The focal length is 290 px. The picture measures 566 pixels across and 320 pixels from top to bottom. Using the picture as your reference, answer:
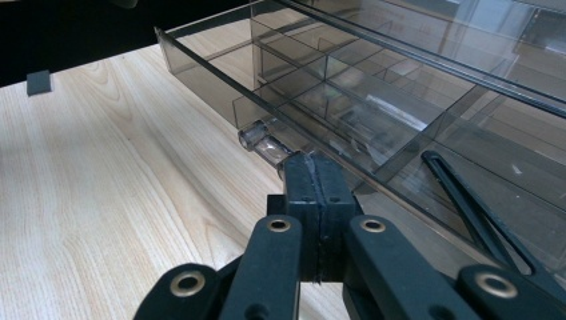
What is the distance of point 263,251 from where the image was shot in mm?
62

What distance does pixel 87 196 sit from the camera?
20.4 cm

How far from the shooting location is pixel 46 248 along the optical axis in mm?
177

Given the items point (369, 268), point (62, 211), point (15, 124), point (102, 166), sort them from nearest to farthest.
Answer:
point (369, 268)
point (62, 211)
point (102, 166)
point (15, 124)

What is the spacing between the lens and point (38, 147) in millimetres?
239

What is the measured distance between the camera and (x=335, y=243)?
0.259ft

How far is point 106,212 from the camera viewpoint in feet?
0.640

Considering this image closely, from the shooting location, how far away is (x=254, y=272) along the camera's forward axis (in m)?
0.056

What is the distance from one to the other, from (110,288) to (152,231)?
0.126ft

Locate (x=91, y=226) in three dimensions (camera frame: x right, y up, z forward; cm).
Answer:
(-12.5, -4.3, 18.8)

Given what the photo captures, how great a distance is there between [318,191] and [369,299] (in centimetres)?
3.1

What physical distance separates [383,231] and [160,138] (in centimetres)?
22.4

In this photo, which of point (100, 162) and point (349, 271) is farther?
point (100, 162)

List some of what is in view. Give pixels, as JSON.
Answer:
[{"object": "clear knob", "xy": [262, 142]}]

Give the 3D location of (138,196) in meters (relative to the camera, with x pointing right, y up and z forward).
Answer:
(-0.102, -0.026, 0.205)

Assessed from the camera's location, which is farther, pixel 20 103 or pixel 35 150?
pixel 20 103

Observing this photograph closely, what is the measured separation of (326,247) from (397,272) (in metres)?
0.027

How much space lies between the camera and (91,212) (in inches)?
7.68
